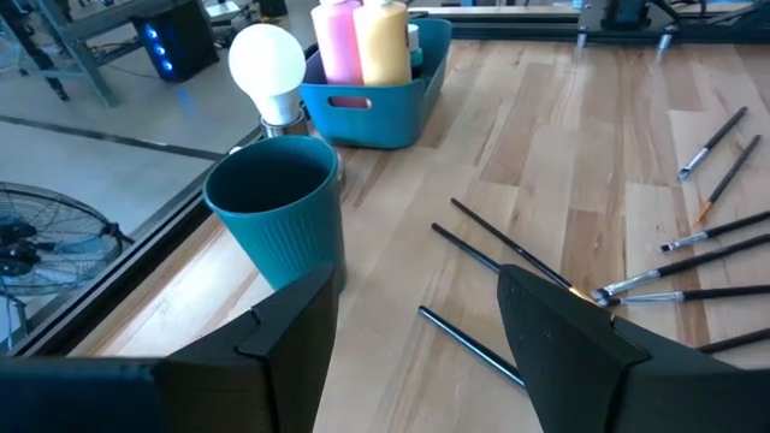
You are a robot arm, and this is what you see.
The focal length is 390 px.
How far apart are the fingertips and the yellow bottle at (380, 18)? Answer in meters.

approximately 0.308m

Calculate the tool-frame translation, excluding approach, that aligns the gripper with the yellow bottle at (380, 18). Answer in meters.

left: 0.017m, then up: 0.106m

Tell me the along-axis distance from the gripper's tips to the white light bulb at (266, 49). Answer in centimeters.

approximately 22.1cm

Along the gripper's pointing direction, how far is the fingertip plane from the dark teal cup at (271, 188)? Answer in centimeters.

approximately 17.1cm

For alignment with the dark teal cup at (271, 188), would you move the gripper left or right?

left

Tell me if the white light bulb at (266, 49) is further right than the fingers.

no

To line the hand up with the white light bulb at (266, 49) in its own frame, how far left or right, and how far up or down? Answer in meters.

left: 0.102m, then up: 0.076m

